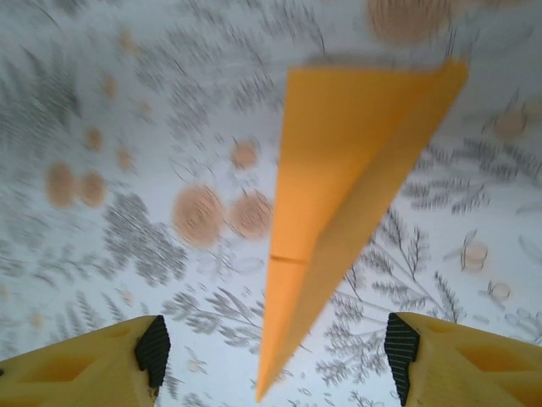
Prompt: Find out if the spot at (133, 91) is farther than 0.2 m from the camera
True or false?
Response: True

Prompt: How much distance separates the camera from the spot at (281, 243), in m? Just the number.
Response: 0.196

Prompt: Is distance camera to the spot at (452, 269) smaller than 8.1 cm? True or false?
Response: False

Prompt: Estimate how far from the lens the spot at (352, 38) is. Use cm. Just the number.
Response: 17.5

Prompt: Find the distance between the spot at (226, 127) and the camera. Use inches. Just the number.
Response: 8.3

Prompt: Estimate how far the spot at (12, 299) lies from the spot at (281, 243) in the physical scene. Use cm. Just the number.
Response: 29.6

